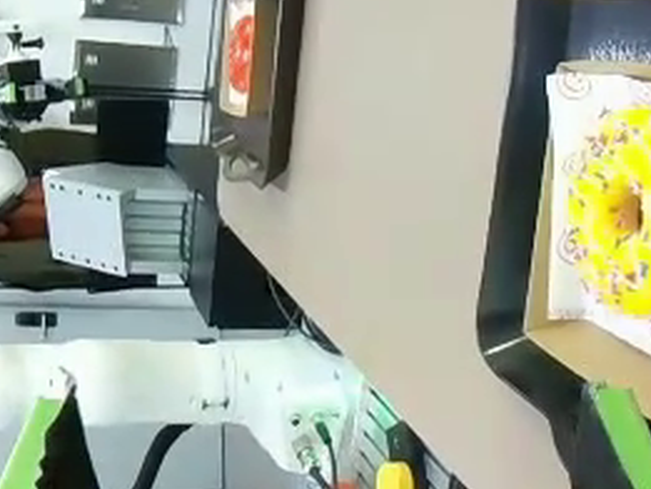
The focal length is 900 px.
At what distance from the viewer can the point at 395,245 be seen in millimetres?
720

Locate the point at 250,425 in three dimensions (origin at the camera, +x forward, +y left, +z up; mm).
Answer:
(1182, 98, -241)

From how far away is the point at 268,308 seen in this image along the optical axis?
6.597ft

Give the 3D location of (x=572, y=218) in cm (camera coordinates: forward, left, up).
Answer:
(42.9, -12.0, 1.2)

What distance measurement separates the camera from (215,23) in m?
4.485

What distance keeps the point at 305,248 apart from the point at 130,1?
3.749 metres

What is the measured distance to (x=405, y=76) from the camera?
2.299ft

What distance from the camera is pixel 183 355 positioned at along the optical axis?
1.148 m

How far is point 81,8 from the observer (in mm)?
4265

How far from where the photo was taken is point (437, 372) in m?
0.646

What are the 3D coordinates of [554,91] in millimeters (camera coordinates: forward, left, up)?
(434, -114, 75)

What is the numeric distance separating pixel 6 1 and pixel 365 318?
12.856 ft

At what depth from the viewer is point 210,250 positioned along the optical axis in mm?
2023

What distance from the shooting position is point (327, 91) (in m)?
0.864

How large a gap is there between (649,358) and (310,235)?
54.6 cm

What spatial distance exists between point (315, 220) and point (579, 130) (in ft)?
1.609

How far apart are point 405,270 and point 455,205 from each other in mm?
94

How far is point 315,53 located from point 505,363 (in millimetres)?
477
